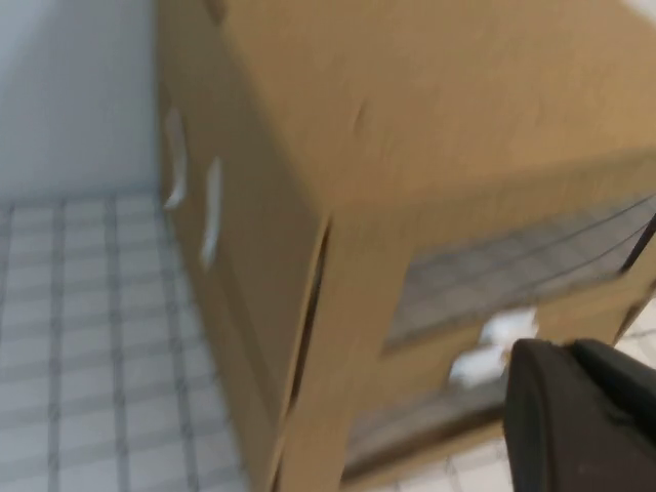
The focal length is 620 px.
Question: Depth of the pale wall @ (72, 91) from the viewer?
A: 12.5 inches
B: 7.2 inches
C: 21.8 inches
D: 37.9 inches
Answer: C

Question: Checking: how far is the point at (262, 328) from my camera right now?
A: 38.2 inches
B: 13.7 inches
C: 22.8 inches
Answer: B

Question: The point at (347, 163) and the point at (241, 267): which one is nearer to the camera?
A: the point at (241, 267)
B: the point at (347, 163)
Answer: B

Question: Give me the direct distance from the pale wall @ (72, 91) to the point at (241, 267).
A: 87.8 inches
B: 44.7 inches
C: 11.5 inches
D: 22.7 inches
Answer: C

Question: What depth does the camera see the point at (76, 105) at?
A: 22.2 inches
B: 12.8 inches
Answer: A

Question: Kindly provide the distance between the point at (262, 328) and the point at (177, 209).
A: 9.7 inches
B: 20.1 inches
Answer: A

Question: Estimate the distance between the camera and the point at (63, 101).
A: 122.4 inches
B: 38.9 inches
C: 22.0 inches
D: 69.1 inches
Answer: C

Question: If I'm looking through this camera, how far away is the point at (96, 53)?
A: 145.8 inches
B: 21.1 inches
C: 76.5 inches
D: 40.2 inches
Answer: B

